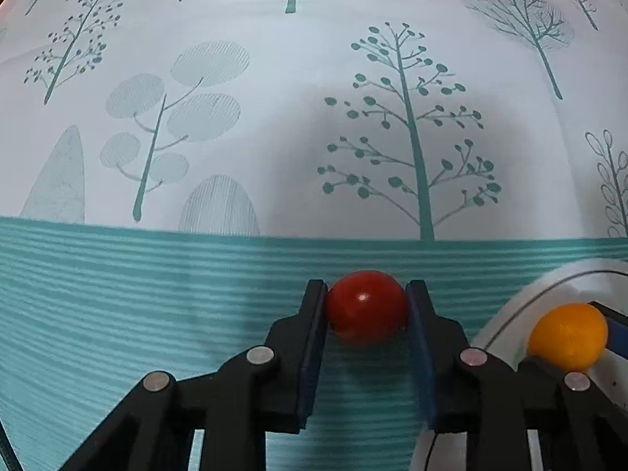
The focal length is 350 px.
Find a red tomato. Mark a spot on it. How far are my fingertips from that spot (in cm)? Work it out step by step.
Where the fingertips would meet: at (359, 294), depth ≈ 13.1 cm
Red tomato: at (367, 314), depth ≈ 10.4 cm
Ahead = object depth - fingertip depth = 10.4 - 13.1 = -2.7 cm
Right of the fingertips ≈ 0.2 cm
Down from the fingertips ≈ 0.0 cm
Total distance = sqrt(ahead^2 + right^2 + down^2) = sqrt((-2.7)^2 + 0.2^2 + 0.0^2) = 2.7 cm
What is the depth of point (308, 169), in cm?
14.5
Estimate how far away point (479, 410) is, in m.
0.060
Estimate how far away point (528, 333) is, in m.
0.131
